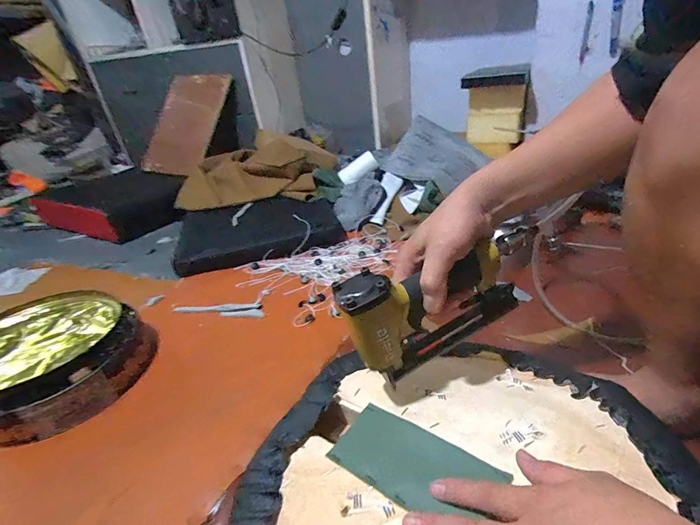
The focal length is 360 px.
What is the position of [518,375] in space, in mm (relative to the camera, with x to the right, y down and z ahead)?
(201, 134, 416)

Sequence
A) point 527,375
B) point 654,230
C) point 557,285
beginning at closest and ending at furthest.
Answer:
point 654,230, point 527,375, point 557,285

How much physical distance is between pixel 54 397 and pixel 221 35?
3.963 feet

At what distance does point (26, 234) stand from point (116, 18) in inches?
45.09

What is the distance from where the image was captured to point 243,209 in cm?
106.1

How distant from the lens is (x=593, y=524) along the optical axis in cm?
21.4

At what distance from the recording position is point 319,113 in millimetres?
1470

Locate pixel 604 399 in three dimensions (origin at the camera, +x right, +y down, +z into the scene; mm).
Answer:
(266, 144, 360)

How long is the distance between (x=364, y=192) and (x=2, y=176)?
5.173 feet

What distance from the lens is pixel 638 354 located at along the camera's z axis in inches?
20.44

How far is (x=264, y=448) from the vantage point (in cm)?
38.2

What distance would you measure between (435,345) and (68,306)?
683 millimetres

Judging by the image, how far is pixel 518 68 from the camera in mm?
963

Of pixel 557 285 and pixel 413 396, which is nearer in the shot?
pixel 413 396

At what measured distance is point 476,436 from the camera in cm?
33.8

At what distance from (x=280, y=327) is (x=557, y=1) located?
1.020 meters

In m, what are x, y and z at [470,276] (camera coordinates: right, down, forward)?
(0.128, 0.015, 0.376)

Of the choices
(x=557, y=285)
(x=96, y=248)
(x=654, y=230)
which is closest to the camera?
(x=654, y=230)

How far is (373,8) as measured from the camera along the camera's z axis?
1031 millimetres

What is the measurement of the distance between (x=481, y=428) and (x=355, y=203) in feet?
2.608

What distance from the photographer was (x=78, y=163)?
1.753 metres

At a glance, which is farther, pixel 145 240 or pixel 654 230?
pixel 145 240

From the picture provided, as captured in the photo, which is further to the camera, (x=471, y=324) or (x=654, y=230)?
(x=471, y=324)
